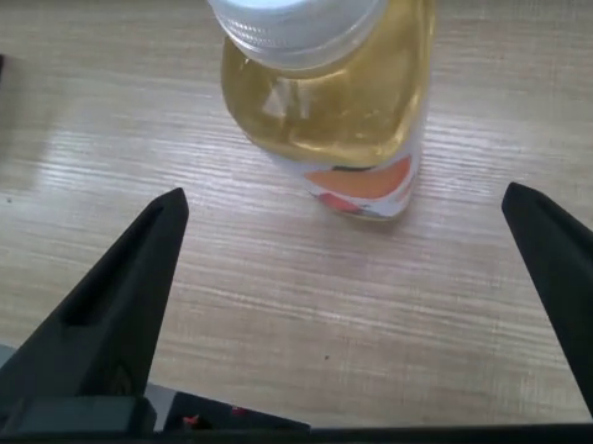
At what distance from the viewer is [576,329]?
8.9cm

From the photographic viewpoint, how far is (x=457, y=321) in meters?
0.230

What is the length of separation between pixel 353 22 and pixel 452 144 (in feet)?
0.573

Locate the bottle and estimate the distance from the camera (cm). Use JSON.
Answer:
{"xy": [330, 105], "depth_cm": 12.3}

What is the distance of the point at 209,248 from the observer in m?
0.273

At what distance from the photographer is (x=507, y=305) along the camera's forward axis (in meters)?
0.226

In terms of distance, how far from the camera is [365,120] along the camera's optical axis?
0.125 meters

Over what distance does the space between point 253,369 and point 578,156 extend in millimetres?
234

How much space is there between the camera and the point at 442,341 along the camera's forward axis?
0.231 metres

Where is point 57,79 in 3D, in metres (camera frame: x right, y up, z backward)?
(-0.195, 0.117, -0.335)

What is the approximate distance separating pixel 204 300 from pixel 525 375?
19.6 centimetres

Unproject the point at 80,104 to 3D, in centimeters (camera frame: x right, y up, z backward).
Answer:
(-17.0, 9.3, -32.3)

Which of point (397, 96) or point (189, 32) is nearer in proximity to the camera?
point (397, 96)

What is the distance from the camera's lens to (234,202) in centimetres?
27.5

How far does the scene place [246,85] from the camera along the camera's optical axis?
13.3 centimetres

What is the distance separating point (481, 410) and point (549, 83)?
19.8 cm

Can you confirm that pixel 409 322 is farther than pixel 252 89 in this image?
Yes

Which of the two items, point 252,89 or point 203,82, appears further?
point 203,82
